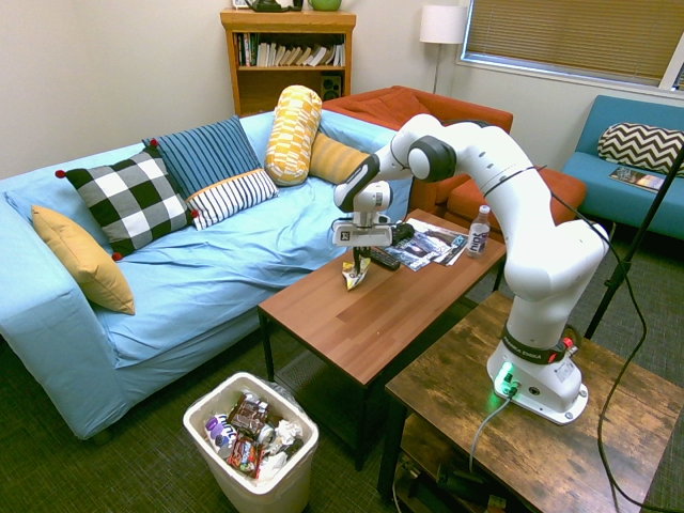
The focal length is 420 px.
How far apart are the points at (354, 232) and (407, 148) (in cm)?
43.3
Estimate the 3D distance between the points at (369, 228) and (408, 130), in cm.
43.8
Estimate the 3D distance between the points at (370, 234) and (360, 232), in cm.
3.4
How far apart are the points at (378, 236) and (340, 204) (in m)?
0.227
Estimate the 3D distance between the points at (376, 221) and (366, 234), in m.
0.057
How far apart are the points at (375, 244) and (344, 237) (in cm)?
11.0
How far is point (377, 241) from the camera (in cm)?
142.8
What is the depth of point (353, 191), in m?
1.203
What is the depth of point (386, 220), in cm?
140.1
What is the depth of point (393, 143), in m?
1.079
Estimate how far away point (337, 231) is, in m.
1.393
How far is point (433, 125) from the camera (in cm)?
98.6
